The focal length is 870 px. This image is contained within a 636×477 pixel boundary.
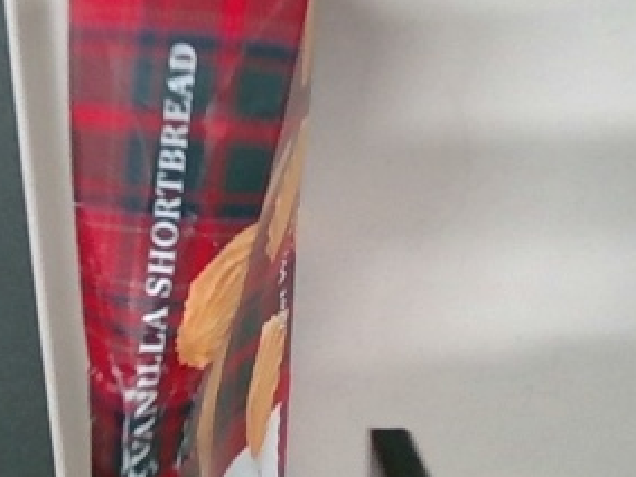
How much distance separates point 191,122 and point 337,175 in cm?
11.4

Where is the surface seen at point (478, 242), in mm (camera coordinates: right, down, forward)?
(44, 1, 249)

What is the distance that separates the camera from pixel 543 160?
24.5 cm

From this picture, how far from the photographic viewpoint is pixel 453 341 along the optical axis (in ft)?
0.835

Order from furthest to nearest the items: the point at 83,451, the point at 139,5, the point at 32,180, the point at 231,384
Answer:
the point at 83,451 > the point at 32,180 > the point at 231,384 > the point at 139,5

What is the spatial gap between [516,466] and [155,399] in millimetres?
154

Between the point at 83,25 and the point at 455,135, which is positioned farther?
the point at 455,135

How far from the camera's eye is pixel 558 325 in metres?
0.256

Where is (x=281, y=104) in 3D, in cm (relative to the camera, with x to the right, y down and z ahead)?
(-0.6, -2.2, 13.8)

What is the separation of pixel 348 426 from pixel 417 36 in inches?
4.44

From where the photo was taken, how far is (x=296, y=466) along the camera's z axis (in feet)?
0.850

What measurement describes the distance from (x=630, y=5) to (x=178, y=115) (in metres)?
0.157

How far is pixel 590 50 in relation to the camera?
24.0cm

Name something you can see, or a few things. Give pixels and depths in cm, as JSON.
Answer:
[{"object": "red cookie box", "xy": [184, 278], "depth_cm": 13.8}, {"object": "cream-white tray", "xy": [630, 191], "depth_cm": 24.9}]

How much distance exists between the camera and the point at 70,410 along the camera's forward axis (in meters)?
0.252

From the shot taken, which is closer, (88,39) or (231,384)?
(88,39)

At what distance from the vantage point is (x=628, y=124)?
245 millimetres

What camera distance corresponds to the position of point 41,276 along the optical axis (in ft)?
0.792
